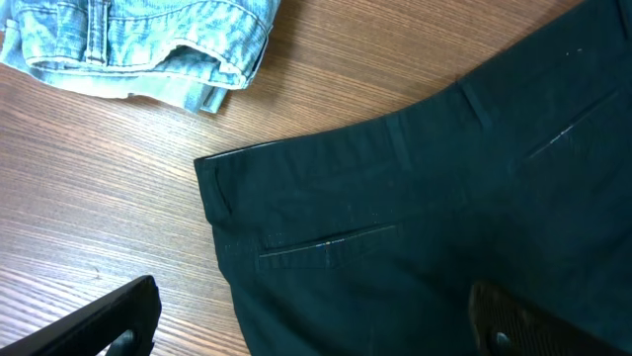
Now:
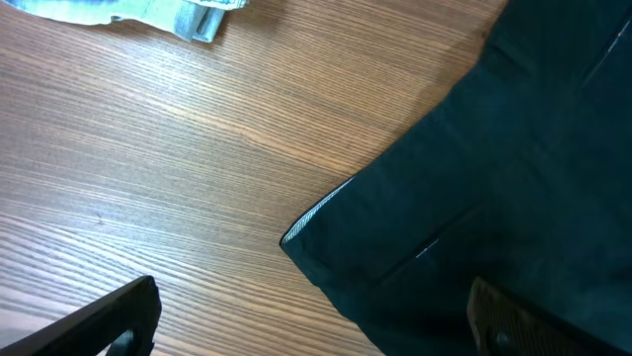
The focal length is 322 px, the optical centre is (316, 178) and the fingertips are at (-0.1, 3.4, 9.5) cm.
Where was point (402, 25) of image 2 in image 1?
[387, 99]
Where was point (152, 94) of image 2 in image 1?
[158, 157]
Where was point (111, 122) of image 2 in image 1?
[117, 181]
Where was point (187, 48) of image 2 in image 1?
[193, 117]
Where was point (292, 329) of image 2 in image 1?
out of view
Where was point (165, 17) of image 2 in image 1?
[176, 95]
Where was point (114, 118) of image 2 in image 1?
[120, 178]
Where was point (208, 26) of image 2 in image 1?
[214, 99]
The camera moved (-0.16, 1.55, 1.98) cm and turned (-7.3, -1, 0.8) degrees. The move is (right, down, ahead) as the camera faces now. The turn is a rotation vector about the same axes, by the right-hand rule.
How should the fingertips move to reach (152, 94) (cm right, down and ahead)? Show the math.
In image 1: (158, 157)
Lens distortion: small
Without the rotation = (158, 157) rotated by (7.3, 1, -0.8) degrees = (162, 118)
Shift in y = 118 - 94 = 24 px
Pixels from centre = 118 - 178 = -60 px
Depth = (focal length × move down - pixels from centre × move ahead) / shift = (322 × 1.55 - (-60) × 1.98) / 24 = (499.1 - (-118.8)) / 24 = 617.9 / 24 = 25.7 cm
Right of the camera ≈ -13.2 cm
Down from the camera ≈ -6.8 cm
From the fingertips = (right, down, depth) - fingertips = (-13.2, -6.8, 25.7) - (-0.1, 3.4, 9.5) = (-13.1, -10.2, 16.2) cm
Would the fingertips close on that exact spot? no
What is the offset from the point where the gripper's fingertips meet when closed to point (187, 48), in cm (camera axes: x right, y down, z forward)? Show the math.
In image 1: (193, 117)
Lens distortion: small
Without the rotation = (193, 117) rotated by (7.3, 1, -0.8) degrees = (194, 76)
Shift in y = 76 - 48 = 28 px
Pixels from centre = 76 - 178 = -102 px
Depth = (focal length × move down - pixels from centre × move ahead) / shift = (322 × 1.55 - (-102) × 1.98) / 28 = (499.1 - (-201.96)) / 28 = 701.06 / 28 = 25.0 cm
Right of the camera ≈ -10.2 cm
Down from the camera ≈ -10.2 cm
From the fingertips = (right, down, depth) - fingertips = (-10.2, -10.2, 25.0) - (-0.1, 3.4, 9.5) = (-10.1, -13.6, 15.5) cm
Would the fingertips close on that exact spot? no
